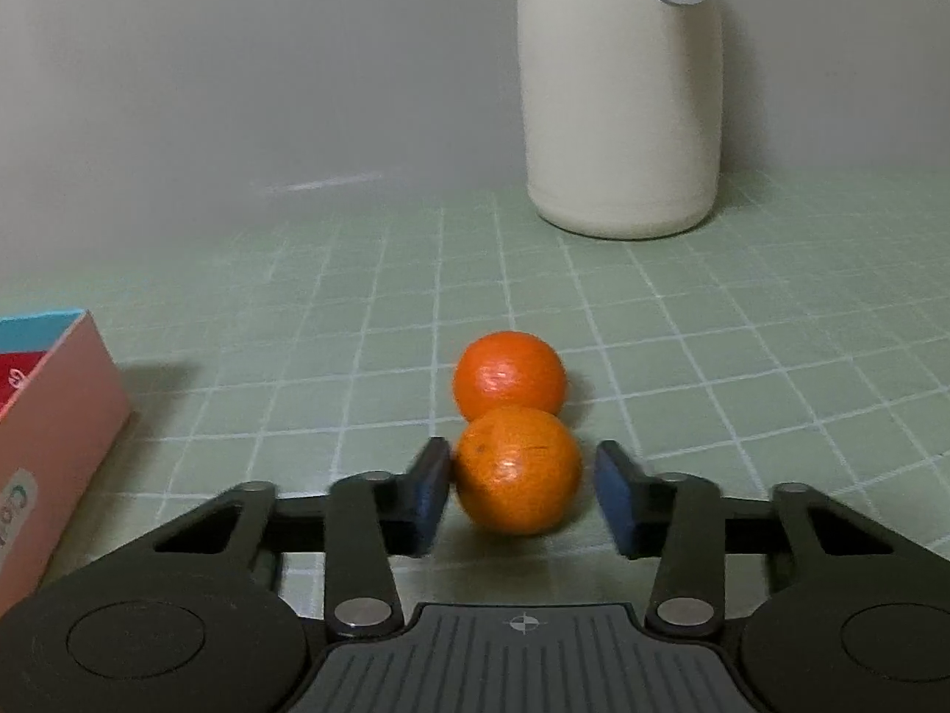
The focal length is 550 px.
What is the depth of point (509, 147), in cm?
43.6
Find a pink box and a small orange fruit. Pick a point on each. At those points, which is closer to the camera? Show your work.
Pink box: pixel (81, 398), depth ≈ 18.7 cm
Small orange fruit: pixel (515, 461), depth ≈ 15.2 cm
Depths: 15.2 < 18.7
Closer to the camera: small orange fruit
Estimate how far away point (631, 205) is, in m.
0.323
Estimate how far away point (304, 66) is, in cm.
38.7
